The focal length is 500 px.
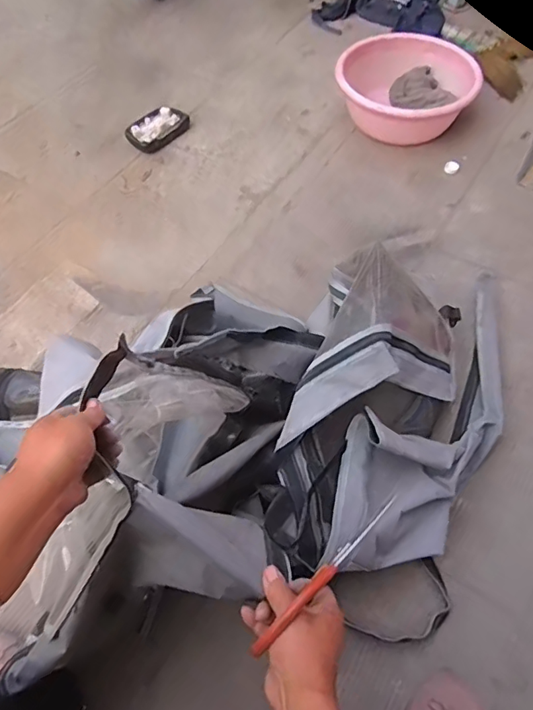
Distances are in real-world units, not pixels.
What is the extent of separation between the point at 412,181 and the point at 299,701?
3.678ft

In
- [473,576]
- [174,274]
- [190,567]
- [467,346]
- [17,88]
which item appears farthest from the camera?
[17,88]

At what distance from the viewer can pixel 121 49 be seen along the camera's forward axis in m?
1.590

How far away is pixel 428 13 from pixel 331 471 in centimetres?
166.2

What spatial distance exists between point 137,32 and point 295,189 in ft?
3.139

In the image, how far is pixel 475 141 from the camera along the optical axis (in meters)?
1.299

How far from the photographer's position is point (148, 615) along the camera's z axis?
0.704 metres

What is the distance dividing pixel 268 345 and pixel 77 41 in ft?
5.317

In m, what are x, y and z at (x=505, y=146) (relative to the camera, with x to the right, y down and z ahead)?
(0.613, -0.535, 1.289)

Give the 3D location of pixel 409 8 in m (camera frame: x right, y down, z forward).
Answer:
(0.462, -1.126, 1.630)

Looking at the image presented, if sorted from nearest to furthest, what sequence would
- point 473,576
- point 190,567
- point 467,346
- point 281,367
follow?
point 190,567
point 281,367
point 473,576
point 467,346

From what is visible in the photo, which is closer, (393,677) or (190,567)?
(190,567)

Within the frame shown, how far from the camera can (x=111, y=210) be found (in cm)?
118.8

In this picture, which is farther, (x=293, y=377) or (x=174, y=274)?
(x=174, y=274)

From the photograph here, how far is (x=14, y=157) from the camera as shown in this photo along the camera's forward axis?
1.322 metres

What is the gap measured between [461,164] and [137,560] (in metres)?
1.160

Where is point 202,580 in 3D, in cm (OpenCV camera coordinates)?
(-6.6, 23.3, 51.8)

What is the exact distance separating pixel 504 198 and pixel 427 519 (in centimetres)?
83.1

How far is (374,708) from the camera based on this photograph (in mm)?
658

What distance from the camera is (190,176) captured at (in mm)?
1248

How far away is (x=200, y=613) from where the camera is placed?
725 mm

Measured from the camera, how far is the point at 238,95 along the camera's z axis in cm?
144.4
